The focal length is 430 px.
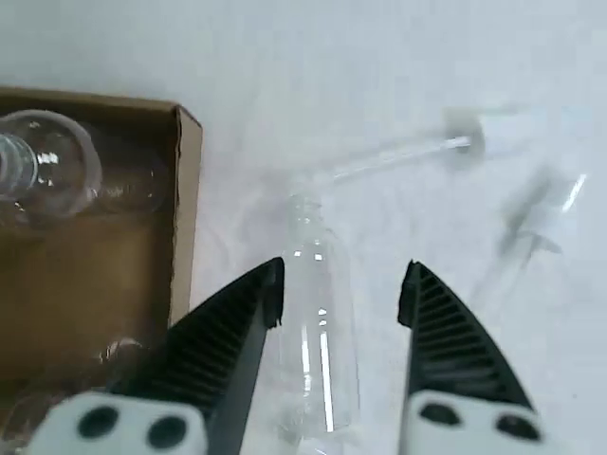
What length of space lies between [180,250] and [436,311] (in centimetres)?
13.8

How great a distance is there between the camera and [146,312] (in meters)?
0.246

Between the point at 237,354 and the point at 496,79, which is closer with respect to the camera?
the point at 237,354

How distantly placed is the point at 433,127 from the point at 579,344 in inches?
6.24

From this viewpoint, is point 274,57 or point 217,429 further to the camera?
point 274,57

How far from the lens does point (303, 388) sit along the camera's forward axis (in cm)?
25.2

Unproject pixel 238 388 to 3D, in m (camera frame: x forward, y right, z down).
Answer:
(0.097, -0.016, 0.036)

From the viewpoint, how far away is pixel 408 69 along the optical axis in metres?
0.270

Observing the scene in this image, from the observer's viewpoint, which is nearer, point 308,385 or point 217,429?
point 217,429

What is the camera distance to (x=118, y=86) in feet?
0.845

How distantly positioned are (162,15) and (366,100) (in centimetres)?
13.6

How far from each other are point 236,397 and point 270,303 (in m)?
0.036

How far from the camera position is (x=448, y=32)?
0.273 m

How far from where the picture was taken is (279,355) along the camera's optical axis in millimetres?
252

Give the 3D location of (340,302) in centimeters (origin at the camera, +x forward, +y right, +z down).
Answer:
(25.5, 1.7, 4.5)

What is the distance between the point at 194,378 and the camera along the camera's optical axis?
89 mm

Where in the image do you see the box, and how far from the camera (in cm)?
[185, 218], 21.5 cm

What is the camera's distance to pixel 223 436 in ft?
0.280
